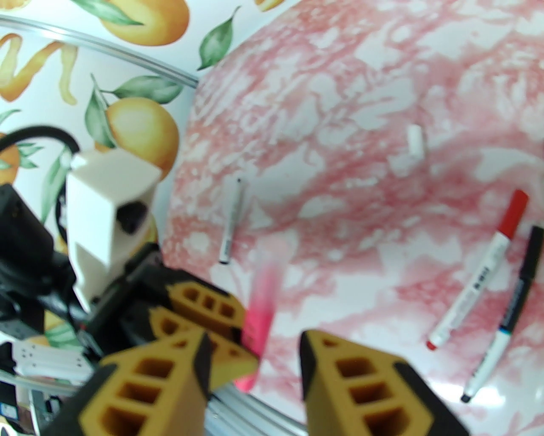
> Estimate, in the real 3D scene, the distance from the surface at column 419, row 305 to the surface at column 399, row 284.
Around 3.0 cm.
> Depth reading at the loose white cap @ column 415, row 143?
Estimated at 22.5 cm.
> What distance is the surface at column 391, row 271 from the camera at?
The depth is 23.2 cm.
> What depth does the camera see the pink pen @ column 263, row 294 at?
12.1 cm or so.
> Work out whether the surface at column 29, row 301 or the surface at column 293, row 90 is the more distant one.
The surface at column 293, row 90, I'd say.
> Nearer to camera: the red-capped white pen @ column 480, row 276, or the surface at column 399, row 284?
The closer one is the red-capped white pen @ column 480, row 276.
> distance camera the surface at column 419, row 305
That's 19.9 cm.
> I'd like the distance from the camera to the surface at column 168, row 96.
Estimated at 81.5 cm.
